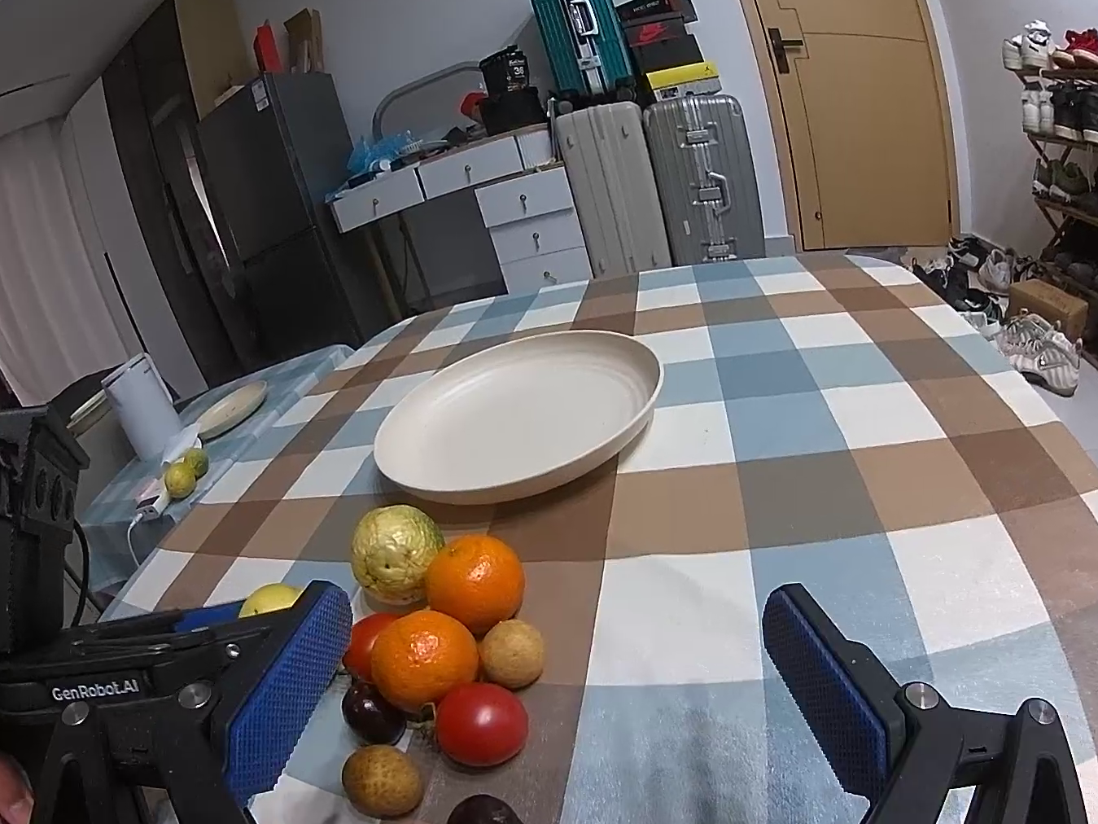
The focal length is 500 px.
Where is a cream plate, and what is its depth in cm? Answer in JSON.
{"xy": [527, 414], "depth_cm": 35.7}
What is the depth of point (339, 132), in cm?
199.6
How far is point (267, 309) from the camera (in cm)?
223.7
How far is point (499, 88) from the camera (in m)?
1.532
